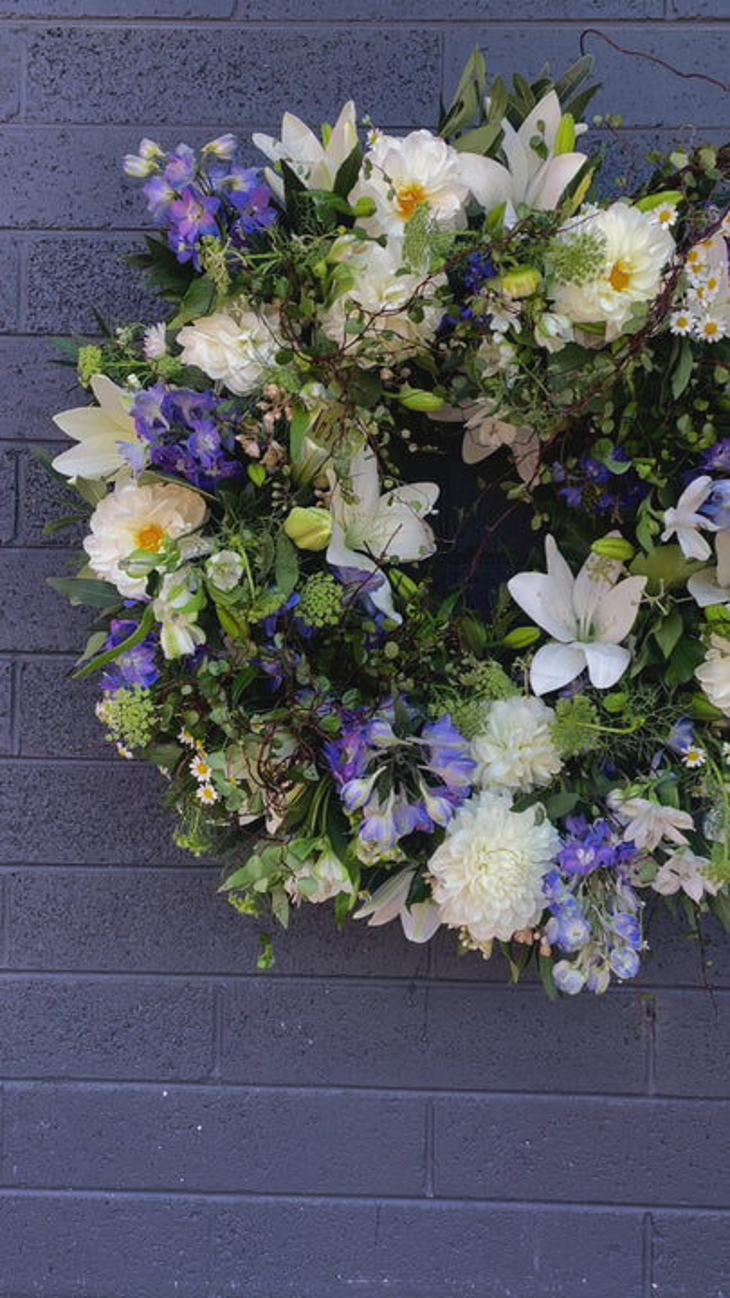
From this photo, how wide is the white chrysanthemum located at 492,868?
0.4 ft or so.

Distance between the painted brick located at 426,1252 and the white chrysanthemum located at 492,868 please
Somewhere around 1.6 ft.

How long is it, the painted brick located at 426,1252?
close to 1.4 ft

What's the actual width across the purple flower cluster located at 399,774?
Probably around 0.4 ft.

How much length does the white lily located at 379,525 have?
It's about 0.5 ft long.

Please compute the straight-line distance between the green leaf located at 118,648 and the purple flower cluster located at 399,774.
0.9 ft or so.

